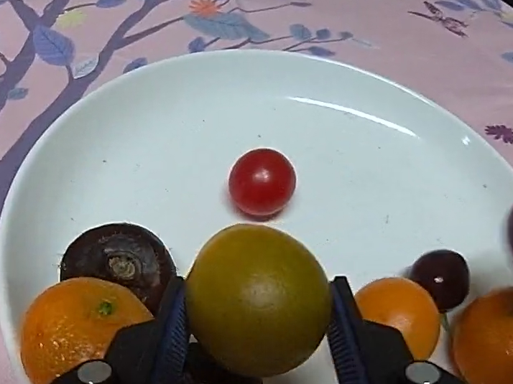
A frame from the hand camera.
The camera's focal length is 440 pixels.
Q: In a horizontally flipped copy of this photo, which side would the orange @ (x=76, y=330) be on compared with the red cherry tomato @ (x=261, y=182), left or right?
A: Right
Q: When rendering a z-buffer whose values increase with distance from the camera, which has the smaller value, the green-yellow citrus or the small dark cherry-like fruit @ (x=440, y=275)?
A: The green-yellow citrus
Q: Which way in the image would the orange @ (x=76, y=330) need to slide to cover the green-yellow citrus, right or left?
A: Right
Q: Which vertical edge of the picture, left or right, is furthest from the white plate @ (x=148, y=97)?
A: Right
Q: Would pushing the red cherry tomato @ (x=261, y=182) toward the dark round fruit @ (x=118, y=258) send it rightward in this image?
A: No
Q: If this photo were converted to a disparity image with closer points shown lighter, which would be lighter, the green-yellow citrus or the red cherry tomato @ (x=261, y=182)?
A: The green-yellow citrus
